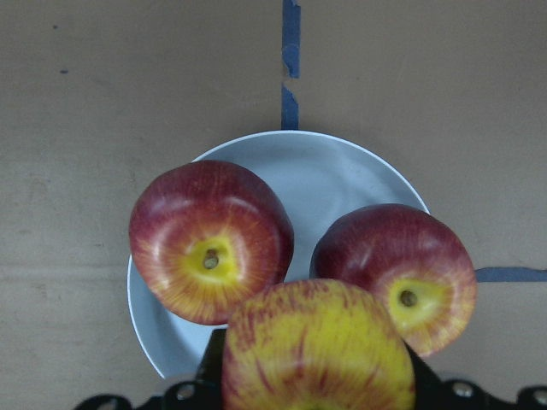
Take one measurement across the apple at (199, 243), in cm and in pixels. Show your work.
True size: about 6.9 cm
Opposite edges: (146, 283), (271, 190)
Apparent size = sqrt((271 - 146)^2 + (283 - 190)^2) = 156 px
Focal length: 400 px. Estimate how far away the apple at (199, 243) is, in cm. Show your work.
Distance from the camera = focal length * true size / apparent size = 400 * 6.9 / 156 = 17.7 cm
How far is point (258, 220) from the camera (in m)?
0.17
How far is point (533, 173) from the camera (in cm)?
24.0
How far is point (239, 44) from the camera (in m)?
0.22
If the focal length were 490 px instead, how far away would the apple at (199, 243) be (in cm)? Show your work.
Distance from the camera = focal length * true size / apparent size = 490 * 6.9 / 156 = 21.7 cm
